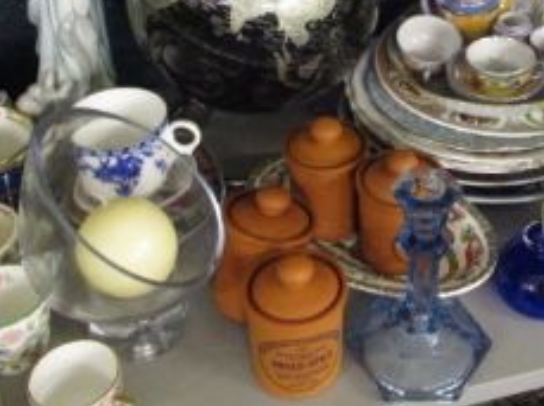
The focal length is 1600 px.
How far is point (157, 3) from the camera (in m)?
1.330
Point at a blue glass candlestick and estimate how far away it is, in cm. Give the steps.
Pixel: (421, 316)
Endpoints: (416, 400), (426, 169)
Size in pixels = √((426 − 416)² + (400 − 169)²) = 231 px
Actual size ≈ 18.8 cm
Distance = focal length × actual size / size in pixels = 1600 × 18.8 / 231 = 130.2 cm
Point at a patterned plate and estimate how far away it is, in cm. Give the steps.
Pixel: (454, 262)
Endpoints: (248, 184), (495, 267)
Size in pixels = √((495 − 248)² + (267 − 184)²) = 261 px
Actual size ≈ 22.3 cm
Distance = focal length × actual size / size in pixels = 1600 × 22.3 / 261 = 136.7 cm
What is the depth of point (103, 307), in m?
1.242
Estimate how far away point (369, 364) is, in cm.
129.8
